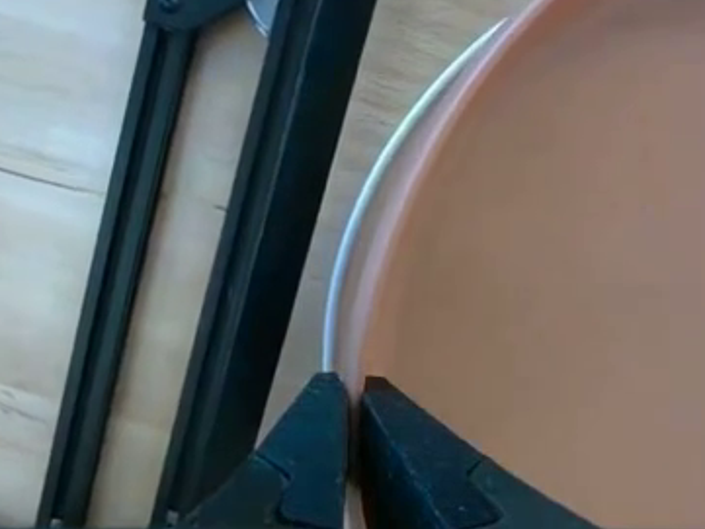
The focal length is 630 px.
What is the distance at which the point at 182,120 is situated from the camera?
0.988ft

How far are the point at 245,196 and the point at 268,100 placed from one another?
0.045 meters

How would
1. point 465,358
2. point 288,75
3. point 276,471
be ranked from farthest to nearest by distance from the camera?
point 288,75, point 465,358, point 276,471

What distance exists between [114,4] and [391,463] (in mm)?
287

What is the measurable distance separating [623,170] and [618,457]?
0.205 feet

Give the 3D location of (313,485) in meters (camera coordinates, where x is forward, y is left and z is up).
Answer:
(0.066, 0.004, -0.023)

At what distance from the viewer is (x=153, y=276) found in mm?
306

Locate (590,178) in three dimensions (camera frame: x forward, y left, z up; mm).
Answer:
(133, -48, 17)

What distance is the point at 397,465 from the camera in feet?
0.251

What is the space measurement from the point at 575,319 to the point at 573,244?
0.62 inches

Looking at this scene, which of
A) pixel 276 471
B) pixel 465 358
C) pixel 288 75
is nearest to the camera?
pixel 276 471

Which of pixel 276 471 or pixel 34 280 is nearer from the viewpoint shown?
pixel 276 471

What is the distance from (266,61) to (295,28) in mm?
20

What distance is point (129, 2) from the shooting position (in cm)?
29.6

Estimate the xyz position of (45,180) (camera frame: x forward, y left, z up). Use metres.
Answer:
(0.300, 0.150, 0.041)

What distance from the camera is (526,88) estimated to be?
0.125 meters

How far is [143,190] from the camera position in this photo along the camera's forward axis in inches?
11.69

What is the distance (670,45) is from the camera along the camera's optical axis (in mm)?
134

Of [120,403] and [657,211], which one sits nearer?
[657,211]

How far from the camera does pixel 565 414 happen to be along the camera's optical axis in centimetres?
13.8

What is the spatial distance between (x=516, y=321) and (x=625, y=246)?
29 millimetres

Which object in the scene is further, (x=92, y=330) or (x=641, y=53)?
(x=92, y=330)

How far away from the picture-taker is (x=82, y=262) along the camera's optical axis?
0.995 ft
